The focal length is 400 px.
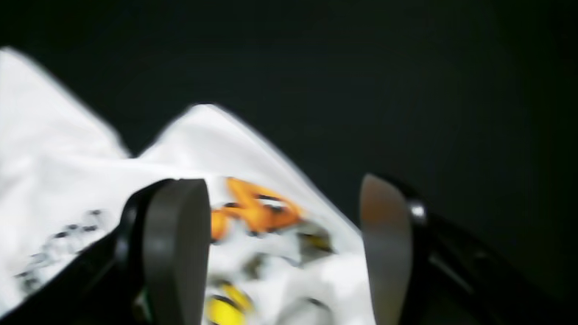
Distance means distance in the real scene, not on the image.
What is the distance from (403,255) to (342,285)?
0.686ft

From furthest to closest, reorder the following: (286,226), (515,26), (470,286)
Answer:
(515,26), (286,226), (470,286)

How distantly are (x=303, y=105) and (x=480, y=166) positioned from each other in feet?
0.534

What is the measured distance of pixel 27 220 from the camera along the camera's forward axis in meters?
0.291

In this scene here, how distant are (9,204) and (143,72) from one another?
0.158m

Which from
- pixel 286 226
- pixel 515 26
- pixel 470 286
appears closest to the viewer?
pixel 470 286

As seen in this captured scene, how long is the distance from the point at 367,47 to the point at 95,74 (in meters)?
0.257

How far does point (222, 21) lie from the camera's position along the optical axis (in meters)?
0.409

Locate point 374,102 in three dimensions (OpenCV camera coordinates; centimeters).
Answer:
(7.8, -5.4, 37.9)

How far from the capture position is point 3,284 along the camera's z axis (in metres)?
0.271

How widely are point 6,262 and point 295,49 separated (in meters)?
0.300

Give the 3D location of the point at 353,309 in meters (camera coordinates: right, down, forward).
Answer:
(0.044, 0.101, 0.270)

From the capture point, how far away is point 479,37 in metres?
0.418

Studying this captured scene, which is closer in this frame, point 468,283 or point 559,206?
point 468,283

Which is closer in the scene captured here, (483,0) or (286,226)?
(286,226)

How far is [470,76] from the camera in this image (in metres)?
0.395

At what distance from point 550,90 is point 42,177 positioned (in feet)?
1.478

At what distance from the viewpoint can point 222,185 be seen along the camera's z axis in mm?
308

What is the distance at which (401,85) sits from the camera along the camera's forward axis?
38.8 cm

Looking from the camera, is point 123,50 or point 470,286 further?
point 123,50

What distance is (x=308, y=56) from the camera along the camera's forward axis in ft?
1.305

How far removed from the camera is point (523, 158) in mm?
356

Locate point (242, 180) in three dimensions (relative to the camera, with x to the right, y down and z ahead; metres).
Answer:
(-0.036, 0.014, 0.315)
